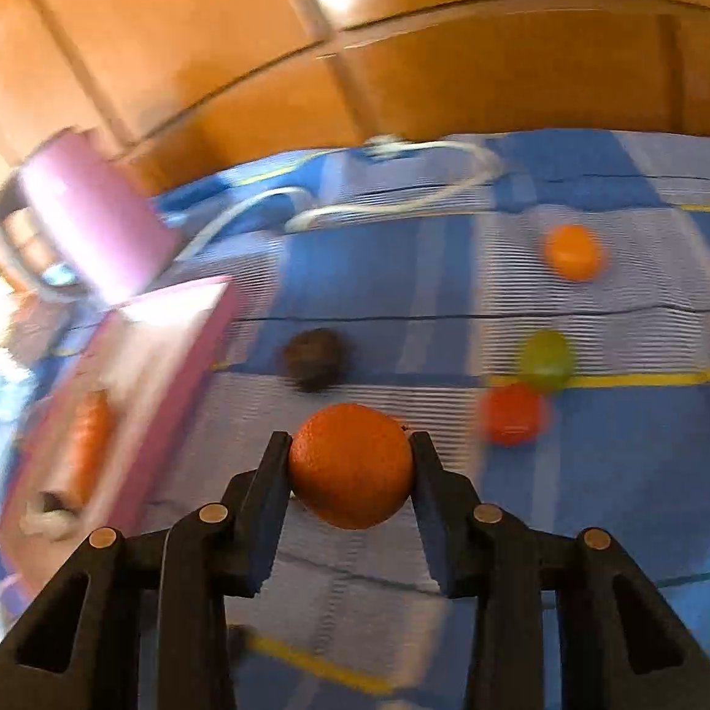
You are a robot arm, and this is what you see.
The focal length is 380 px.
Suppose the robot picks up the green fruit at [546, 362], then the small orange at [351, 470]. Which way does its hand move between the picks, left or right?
left

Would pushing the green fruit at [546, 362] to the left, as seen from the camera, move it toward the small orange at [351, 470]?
yes

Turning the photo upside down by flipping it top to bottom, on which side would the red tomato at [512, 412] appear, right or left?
right

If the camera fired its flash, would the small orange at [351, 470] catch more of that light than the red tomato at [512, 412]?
yes

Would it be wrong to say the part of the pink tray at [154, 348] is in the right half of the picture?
yes

